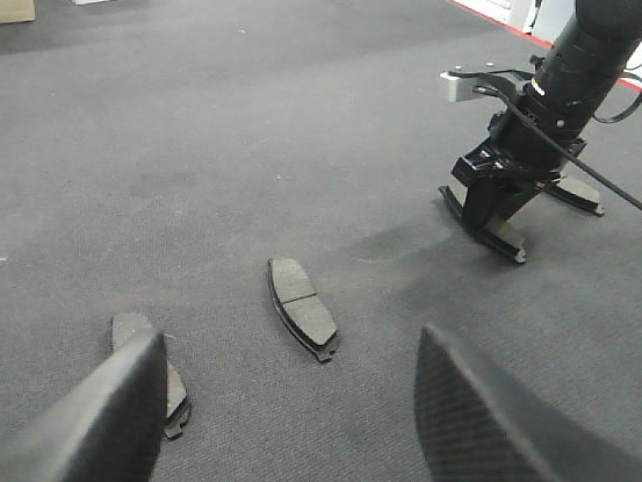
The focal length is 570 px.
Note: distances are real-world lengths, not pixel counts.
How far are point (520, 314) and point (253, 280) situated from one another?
230 mm

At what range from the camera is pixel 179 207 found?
0.559 meters

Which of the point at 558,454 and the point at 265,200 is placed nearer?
the point at 558,454

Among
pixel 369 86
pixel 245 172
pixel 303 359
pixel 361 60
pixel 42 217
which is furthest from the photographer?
pixel 361 60

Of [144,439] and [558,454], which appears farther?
[144,439]

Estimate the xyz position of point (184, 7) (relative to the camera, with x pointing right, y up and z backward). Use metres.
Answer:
(-0.237, 0.405, -0.974)

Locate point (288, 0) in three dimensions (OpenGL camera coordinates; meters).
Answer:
(-0.061, 0.448, -1.056)

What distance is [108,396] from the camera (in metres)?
0.092

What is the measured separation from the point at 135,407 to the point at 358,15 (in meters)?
1.032

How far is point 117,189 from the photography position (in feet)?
1.873

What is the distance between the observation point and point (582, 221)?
61.2 cm

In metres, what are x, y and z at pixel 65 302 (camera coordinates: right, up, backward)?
(-0.205, -0.049, -0.455)

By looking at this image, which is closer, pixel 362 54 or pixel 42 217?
pixel 42 217

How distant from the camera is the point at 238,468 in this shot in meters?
0.373

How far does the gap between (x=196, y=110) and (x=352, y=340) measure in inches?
15.47

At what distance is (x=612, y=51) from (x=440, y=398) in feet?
1.339

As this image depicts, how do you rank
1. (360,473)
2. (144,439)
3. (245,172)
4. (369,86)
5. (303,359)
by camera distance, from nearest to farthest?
(144,439) → (360,473) → (303,359) → (245,172) → (369,86)

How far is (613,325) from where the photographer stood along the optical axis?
0.505 meters

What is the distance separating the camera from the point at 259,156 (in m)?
0.645

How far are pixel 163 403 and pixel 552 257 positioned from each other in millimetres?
512

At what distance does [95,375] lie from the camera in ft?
0.324

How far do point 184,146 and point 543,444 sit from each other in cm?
60.9

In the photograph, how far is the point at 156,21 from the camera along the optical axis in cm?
91.6
